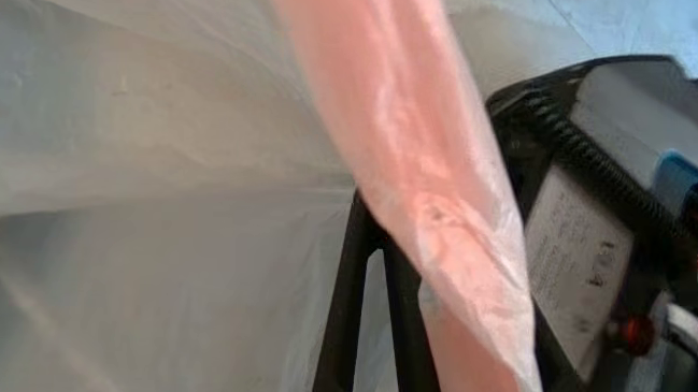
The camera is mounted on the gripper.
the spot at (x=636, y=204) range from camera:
41.4 centimetres.
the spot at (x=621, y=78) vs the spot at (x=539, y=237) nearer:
The spot at (x=539, y=237).
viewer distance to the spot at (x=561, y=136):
37.8 centimetres.
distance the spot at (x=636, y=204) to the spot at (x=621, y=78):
8.4 centimetres.
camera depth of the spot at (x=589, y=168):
39.3 centimetres.
